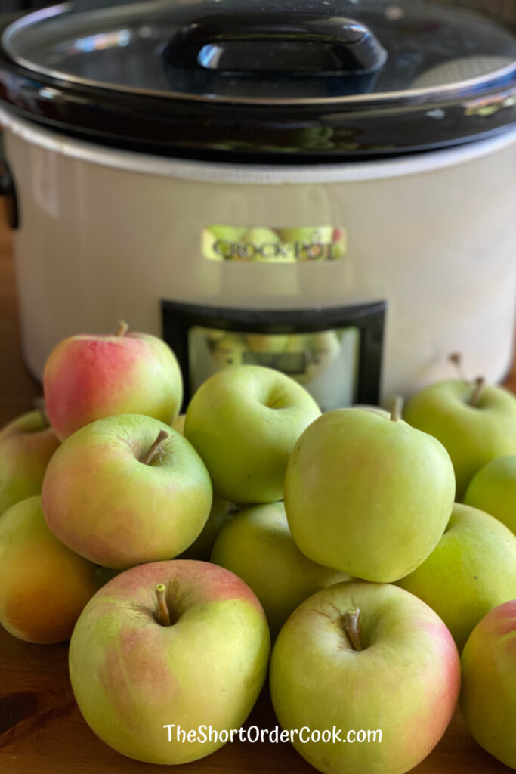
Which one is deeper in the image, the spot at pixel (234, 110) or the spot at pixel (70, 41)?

spot at pixel (70, 41)

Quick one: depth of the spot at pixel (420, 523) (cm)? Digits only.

50.9

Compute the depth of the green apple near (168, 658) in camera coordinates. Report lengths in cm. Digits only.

49.0

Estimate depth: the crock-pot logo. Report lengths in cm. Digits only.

67.4

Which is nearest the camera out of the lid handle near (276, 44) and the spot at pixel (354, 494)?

spot at pixel (354, 494)

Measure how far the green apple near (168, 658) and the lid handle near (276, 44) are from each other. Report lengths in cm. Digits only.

31.8

